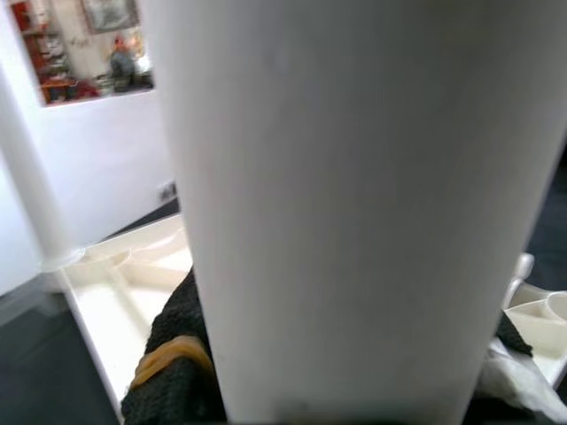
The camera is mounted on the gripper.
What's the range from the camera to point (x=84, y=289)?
0.393m

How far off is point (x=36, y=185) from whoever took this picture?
0.415m

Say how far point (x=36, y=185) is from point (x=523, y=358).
0.481m

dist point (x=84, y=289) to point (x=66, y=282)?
0.042m

